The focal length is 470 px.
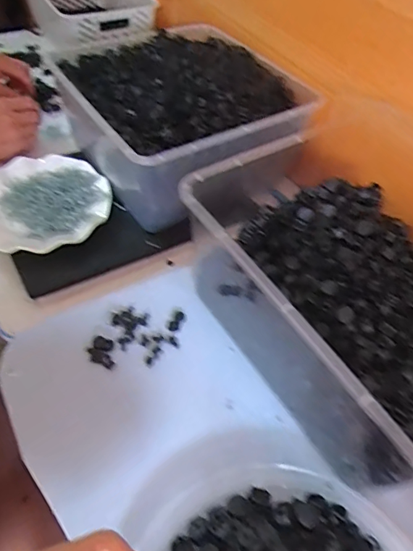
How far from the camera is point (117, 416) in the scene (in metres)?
0.42

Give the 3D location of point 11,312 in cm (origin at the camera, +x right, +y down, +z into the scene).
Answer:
(-23.1, 4.3, 55.4)

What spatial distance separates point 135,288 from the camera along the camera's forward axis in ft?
1.66

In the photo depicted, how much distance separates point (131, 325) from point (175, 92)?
1.193ft

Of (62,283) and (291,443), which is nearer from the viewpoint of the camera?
(291,443)

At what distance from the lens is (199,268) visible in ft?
1.69

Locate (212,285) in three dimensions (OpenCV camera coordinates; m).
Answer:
(0.007, 0.010, 0.502)

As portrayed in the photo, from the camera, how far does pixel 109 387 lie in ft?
1.43

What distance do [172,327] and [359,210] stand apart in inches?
9.78

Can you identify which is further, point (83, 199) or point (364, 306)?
point (83, 199)

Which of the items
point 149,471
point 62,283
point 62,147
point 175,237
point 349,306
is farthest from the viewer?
point 62,147

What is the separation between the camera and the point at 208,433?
1.374 feet

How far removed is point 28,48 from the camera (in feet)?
3.18

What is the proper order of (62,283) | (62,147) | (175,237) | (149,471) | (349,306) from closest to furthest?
(149,471)
(349,306)
(62,283)
(175,237)
(62,147)

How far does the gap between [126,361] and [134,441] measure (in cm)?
7.4

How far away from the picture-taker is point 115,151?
25.55 inches

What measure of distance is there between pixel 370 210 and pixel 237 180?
16.8 centimetres

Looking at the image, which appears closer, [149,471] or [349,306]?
[149,471]

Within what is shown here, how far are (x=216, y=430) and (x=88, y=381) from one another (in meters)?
0.12

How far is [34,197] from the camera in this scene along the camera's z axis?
627mm

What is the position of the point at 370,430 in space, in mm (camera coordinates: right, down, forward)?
(117, 110, 342)

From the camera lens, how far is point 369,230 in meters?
0.52

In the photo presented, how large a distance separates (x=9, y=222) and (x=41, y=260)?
87 mm
